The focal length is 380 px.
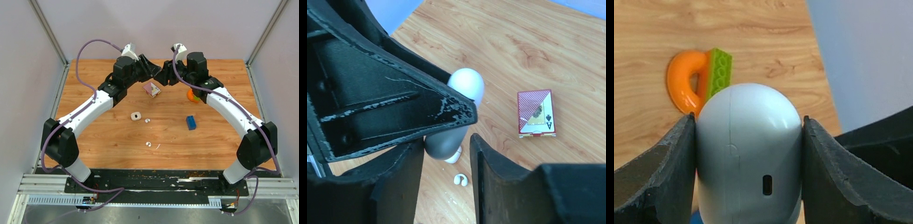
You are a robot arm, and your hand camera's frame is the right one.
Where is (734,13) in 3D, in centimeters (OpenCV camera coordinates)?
(-4.7, -15.9, 59.4)

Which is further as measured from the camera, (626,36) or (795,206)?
(626,36)

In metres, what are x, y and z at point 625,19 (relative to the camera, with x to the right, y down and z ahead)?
(-0.169, -0.113, 0.445)

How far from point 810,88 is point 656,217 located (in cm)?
64.0

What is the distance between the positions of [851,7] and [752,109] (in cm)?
69.1

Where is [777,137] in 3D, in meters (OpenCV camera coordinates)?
(0.005, 0.008, 0.128)

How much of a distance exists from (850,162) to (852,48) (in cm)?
70.3

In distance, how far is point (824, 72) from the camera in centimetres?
75.7

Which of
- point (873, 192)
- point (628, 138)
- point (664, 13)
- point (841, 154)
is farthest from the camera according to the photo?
point (664, 13)

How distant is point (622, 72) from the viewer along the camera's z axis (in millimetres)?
430

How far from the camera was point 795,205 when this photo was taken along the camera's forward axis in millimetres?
138

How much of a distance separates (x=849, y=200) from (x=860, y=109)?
2.387 ft

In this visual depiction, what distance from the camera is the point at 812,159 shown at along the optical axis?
4.77 inches

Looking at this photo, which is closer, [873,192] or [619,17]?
[873,192]

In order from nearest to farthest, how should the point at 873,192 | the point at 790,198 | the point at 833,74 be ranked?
1. the point at 873,192
2. the point at 790,198
3. the point at 833,74

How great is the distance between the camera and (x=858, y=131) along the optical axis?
0.549ft

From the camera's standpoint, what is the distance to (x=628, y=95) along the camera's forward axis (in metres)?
0.429

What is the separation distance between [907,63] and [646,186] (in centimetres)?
70.0

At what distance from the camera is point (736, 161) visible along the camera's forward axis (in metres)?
0.128

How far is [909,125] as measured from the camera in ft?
0.525

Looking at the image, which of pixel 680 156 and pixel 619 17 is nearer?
pixel 680 156

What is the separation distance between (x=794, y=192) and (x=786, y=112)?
0.029m

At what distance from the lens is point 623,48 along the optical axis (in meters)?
0.435
